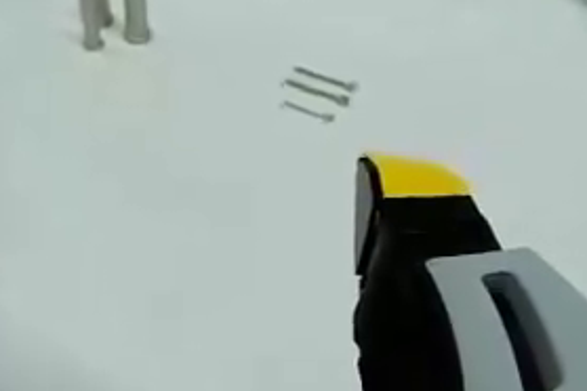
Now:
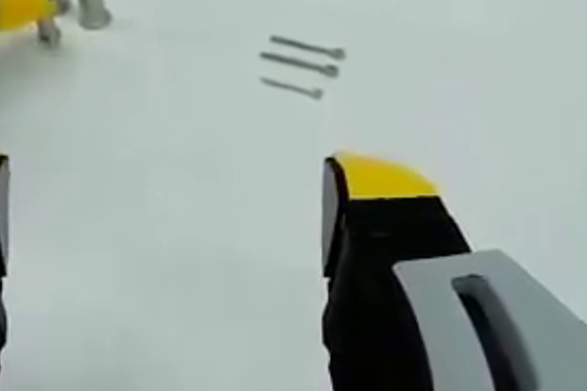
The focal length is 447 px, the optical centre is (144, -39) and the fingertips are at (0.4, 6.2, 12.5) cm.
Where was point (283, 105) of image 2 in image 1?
[300, 128]
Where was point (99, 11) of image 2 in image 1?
[142, 28]
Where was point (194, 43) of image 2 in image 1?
[225, 65]
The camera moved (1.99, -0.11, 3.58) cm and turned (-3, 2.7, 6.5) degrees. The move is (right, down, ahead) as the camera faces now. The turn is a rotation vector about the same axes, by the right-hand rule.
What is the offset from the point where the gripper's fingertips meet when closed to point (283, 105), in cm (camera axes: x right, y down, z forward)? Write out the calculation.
In image 1: (300, 128)
Lens distortion: too large to triangulate
Depth ≈ 24.1 cm
Right of the camera ≈ 8.0 cm
Down from the camera ≈ 8.4 cm
Offset = (right, down, depth) - fingertips = (8.0, 8.4, 24.1) - (0.4, 6.2, 12.5) = (7.6, 2.2, 11.6) cm
Between the fingers? no
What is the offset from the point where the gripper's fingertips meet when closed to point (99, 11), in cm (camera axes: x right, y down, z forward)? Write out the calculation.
In image 1: (142, 28)
Lens distortion: small
Corrected for the turn = (142, 28) rotated by (3, -2.7, -6.5) degrees = (127, 5)
Disparity in x = 127 - 99 = 28 px
Pixels from centre = 127 - 144 = -17 px
Depth = (focal length · move right - pixels from centre · move ahead) / disparity = (447 · 1.99 - (-17) · 3.58) / 28 = (889.53 - (-60.86)) / 28 = 950.39 / 28 = 33.9 cm
Right of the camera = (x - centre x) · depth / focal length = (99 - 144) · 33.9 / 447 = -3.4 cm
Down from the camera = (y - centre y) · depth / focal length = (11 - (-39)) · 33.9 / 447 = 3.8 cm
Offset = (right, down, depth) - fingertips = (-3.4, 3.8, 33.9) - (0.4, 6.2, 12.5) = (-3.8, -2.4, 21.4) cm
Between the fingers? no
